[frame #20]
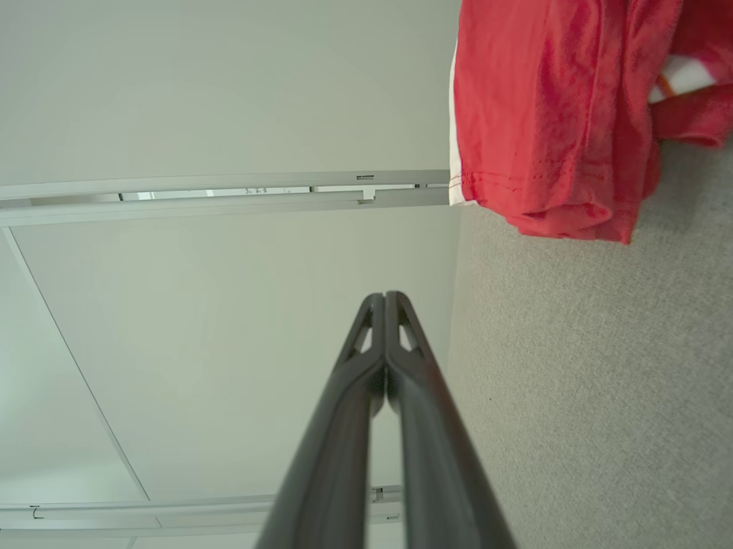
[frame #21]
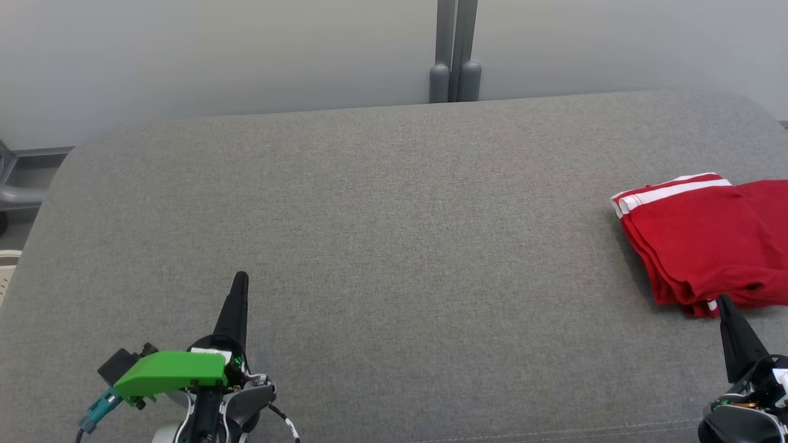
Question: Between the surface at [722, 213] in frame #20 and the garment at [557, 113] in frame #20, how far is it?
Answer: Approx. 76 mm.

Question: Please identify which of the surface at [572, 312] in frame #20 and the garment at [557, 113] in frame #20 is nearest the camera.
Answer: The garment at [557, 113] in frame #20.

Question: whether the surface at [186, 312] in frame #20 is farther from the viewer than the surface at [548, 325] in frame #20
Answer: Yep.

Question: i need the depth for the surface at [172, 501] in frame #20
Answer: Approx. 1226 mm.

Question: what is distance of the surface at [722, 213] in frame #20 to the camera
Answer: Approx. 139 mm.

